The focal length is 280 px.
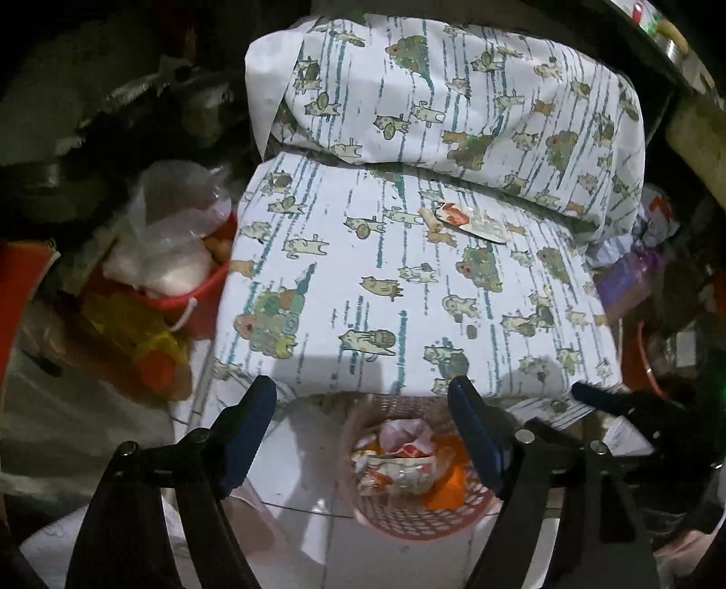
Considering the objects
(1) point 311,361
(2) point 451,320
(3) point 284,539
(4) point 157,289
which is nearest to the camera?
(1) point 311,361

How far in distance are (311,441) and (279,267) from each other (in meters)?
0.366

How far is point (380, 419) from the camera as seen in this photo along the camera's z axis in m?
0.477

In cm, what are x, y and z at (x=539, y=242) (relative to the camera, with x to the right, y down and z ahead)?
(29.3, -10.4, 38.8)

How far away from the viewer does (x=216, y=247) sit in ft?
1.483

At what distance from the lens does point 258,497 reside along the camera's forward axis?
0.418 m

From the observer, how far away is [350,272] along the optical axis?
300mm

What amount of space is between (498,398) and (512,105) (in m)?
0.378

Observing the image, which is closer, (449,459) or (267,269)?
(267,269)

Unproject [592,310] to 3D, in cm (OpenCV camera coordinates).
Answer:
(36.3, 0.8, 33.0)

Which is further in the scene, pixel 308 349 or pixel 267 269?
pixel 267 269

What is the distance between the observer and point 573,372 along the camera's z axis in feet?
0.883

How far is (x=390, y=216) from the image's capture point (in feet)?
1.181

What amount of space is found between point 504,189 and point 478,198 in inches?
1.97

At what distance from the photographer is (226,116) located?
0.331 meters

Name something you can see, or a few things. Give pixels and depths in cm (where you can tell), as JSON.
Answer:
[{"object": "small beige scrap", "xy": [430, 217], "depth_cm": 36.3}, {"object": "flat red-and-white wrapper", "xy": [476, 221], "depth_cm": 36.6}, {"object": "red bucket", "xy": [199, 290], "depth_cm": 36.4}, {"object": "pink perforated basket", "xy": [409, 526], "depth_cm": 30.1}, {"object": "matching pillow", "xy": [453, 89], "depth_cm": 31.2}, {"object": "purple box", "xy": [625, 277]}]

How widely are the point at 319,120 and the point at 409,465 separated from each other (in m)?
0.531

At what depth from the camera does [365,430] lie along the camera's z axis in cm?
46.5
